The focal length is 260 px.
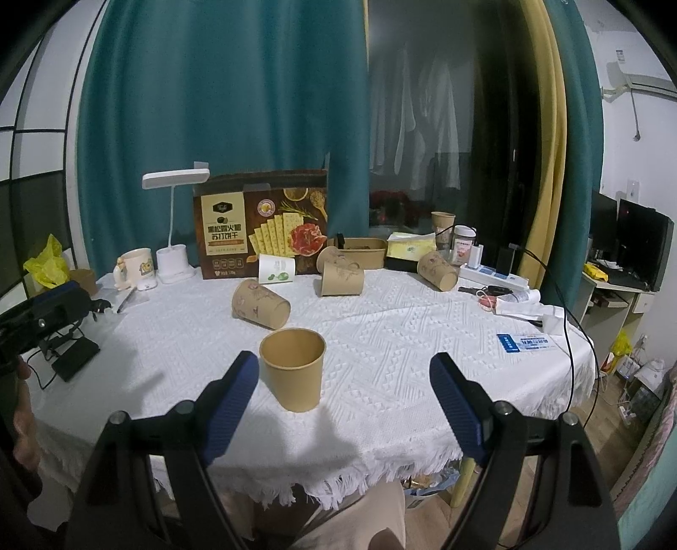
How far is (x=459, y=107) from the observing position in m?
1.11

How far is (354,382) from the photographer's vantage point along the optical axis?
318mm

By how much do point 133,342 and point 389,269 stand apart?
61.6cm

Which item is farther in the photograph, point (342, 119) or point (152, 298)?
point (342, 119)

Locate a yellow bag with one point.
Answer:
[47,262]

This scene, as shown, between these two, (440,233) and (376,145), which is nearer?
(440,233)

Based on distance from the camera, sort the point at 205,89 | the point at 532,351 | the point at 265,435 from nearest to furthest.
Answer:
the point at 265,435, the point at 532,351, the point at 205,89

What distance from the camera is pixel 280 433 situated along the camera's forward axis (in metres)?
0.24

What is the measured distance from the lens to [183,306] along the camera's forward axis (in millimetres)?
474

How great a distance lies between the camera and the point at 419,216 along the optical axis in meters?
1.30

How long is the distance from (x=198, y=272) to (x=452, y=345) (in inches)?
25.46

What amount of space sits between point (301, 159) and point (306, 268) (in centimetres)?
31.2

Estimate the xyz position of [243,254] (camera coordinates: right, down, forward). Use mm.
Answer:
(-239, -72, 599)

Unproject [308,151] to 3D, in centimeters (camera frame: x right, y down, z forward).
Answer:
(-9.1, -36.2, 64.5)

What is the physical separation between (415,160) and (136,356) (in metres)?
1.40

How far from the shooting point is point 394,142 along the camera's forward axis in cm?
112.9

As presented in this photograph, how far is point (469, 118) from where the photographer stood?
1.06 meters

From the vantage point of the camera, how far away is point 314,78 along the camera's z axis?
52.8 cm
